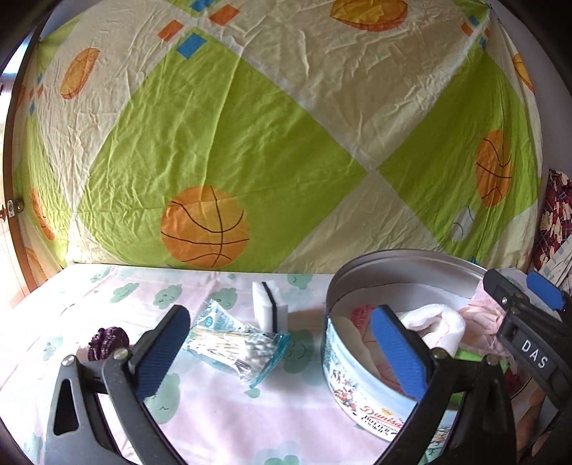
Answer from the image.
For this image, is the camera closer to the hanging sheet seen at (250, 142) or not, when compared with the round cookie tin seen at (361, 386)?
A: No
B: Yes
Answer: A
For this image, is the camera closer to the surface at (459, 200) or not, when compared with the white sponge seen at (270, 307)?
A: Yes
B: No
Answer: B
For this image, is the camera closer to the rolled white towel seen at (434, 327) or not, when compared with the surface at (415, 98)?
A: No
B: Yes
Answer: B
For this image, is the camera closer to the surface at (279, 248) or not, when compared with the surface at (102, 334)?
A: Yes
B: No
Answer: B
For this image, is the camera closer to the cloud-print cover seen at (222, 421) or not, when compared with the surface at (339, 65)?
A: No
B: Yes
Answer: B
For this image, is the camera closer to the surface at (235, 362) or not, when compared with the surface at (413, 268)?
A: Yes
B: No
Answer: A
